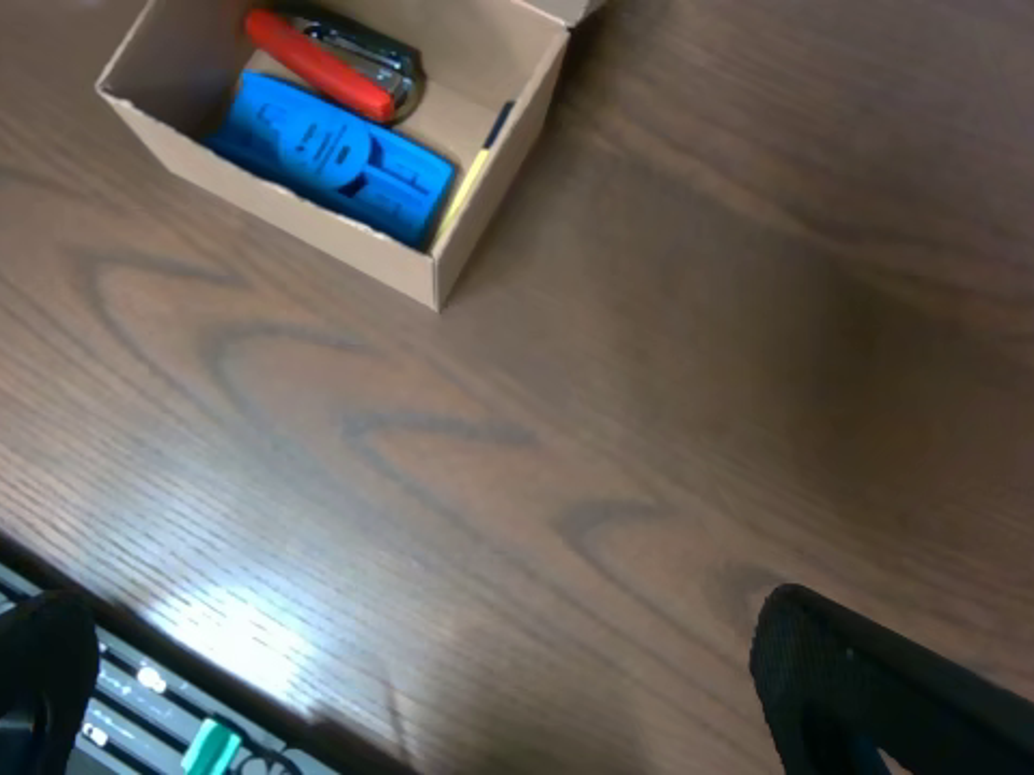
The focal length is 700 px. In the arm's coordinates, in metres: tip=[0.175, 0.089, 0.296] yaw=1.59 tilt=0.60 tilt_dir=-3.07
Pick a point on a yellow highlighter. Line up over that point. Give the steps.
Yellow highlighter: at (474, 171)
Going straight down, the gripper lands at: (438, 536)
Offset right in the picture ≈ 0.017 m
Offset up in the picture ≈ 0.170 m
Picture right, in the arm's axes = (cos(yaw), sin(yaw)) = (cos(1.59), sin(1.59)) = (-0.019, 1.000)
Picture up, in the arm's axes = (-sin(yaw), cos(yaw)) = (-1.000, -0.019)
Move = offset right × picture right + offset up × picture up = 0.017 × (-0.019, 1.000) + 0.170 × (-1.000, -0.019) = (-0.170, 0.014) m
New position = tip + move = (0.175, 0.089) + (-0.170, 0.014) = (0.005, 0.103) m
Distance to move = √((-0.170)² + 0.014²) = 0.171 m
Lined up to begin with (within 0.02 m)? 0.171 ≥ 0.02, so no
